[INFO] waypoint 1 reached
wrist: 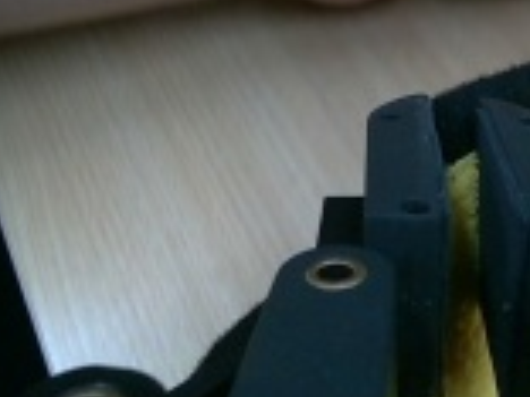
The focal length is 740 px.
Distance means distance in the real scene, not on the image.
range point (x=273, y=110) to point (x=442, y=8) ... 5.8 centimetres
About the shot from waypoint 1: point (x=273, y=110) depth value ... 18.5 centimetres
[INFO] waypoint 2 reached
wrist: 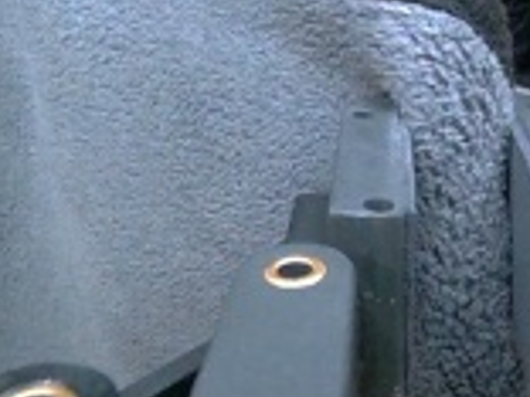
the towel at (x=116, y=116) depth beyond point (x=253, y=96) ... 3.2 centimetres
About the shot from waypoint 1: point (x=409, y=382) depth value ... 8.5 centimetres
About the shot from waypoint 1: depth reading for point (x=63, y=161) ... 18.5 centimetres
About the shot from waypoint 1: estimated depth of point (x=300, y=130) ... 18.2 centimetres
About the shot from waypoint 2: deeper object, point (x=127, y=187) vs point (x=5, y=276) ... point (x=5, y=276)
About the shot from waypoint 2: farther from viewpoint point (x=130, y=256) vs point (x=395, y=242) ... point (x=130, y=256)
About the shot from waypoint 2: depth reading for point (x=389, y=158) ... 8.5 centimetres
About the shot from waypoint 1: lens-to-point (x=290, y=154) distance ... 17.8 centimetres
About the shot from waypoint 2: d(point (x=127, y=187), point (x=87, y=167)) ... 1.9 centimetres
